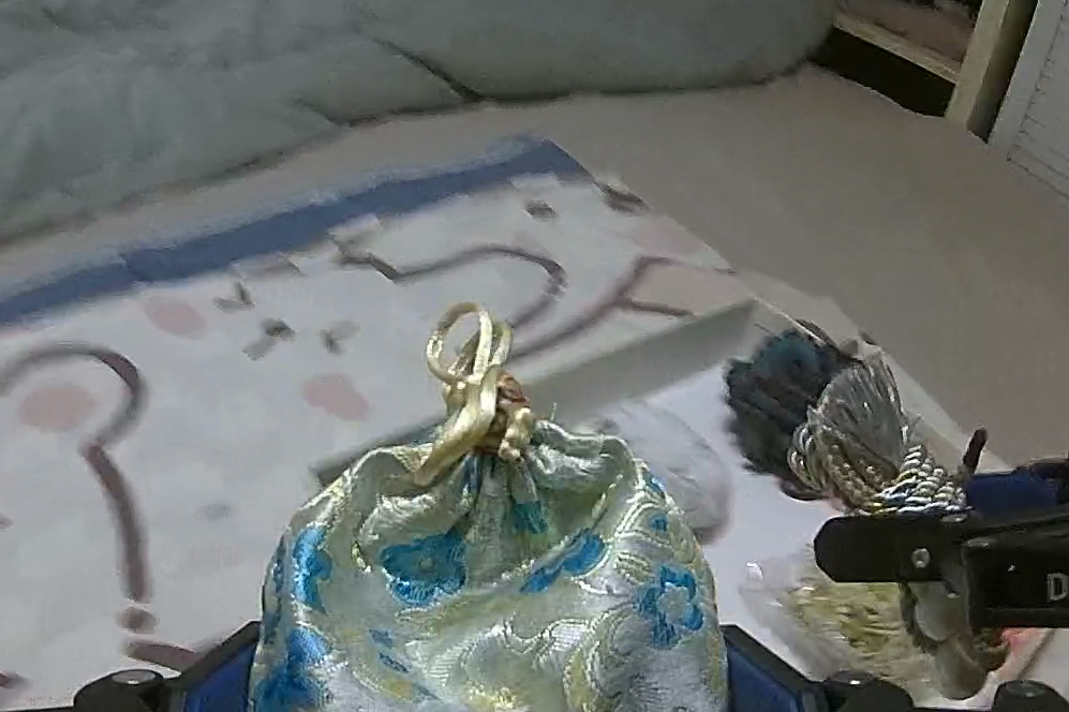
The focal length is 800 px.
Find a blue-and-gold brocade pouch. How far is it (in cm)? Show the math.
Position in the image: (491, 633)
Edges: (262, 591), (712, 576)
Apparent size = sqrt((712 - 262)^2 + (591 - 576)^2) = 450 px
Physical size ≈ 7.5 cm
Distance from the camera = focal length * physical size / apparent size = 800 * 7.5 / 450 = 13.3 cm
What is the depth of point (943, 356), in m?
0.592
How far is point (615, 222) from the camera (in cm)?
62.4
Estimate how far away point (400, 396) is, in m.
0.469
